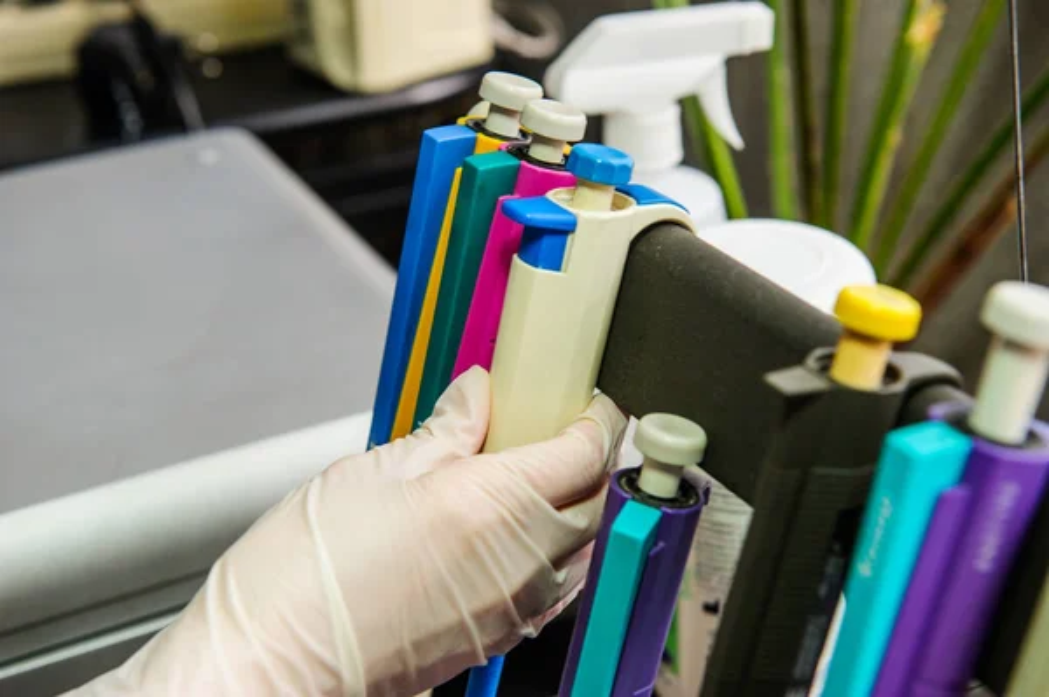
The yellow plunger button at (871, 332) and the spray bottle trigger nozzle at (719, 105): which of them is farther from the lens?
spray bottle trigger nozzle
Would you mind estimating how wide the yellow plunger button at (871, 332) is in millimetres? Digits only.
17
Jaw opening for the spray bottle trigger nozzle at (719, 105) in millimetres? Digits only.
10
